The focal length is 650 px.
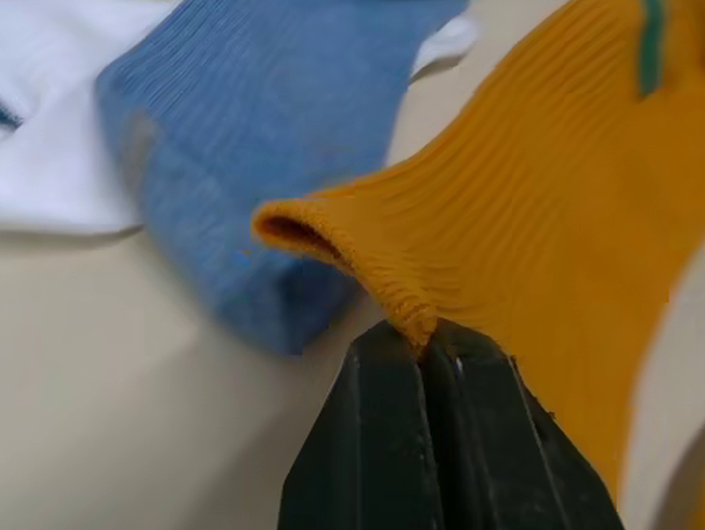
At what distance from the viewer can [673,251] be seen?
0.611 feet

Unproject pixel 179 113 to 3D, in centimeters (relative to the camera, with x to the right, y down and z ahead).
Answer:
(-4.7, -4.1, 17.6)

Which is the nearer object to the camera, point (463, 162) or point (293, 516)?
point (293, 516)

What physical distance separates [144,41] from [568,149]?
12.4cm

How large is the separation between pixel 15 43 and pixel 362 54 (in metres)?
0.107

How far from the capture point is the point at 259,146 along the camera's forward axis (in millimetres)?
181

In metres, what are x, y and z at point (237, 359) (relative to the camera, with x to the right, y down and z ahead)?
(-0.027, 0.022, 0.153)

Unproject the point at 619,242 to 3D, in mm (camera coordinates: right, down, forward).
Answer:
(72, -6, 174)

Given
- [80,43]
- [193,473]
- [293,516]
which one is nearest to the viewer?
[293,516]

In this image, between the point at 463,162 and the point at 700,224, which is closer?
the point at 463,162

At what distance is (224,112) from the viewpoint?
0.185 metres

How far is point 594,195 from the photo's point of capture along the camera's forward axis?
0.175 m

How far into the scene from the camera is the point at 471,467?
63mm

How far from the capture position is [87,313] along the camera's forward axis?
153 mm

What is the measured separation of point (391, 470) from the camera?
0.205 ft

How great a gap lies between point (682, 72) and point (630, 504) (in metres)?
0.136

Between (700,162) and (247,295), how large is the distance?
0.497 ft

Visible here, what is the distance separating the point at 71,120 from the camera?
16.9 cm

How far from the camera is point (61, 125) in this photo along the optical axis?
167mm

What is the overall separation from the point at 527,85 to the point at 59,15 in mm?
133

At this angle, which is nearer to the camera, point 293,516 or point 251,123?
point 293,516

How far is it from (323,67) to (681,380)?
0.145 meters

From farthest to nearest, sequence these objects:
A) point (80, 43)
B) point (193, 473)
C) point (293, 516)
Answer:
point (80, 43) → point (193, 473) → point (293, 516)
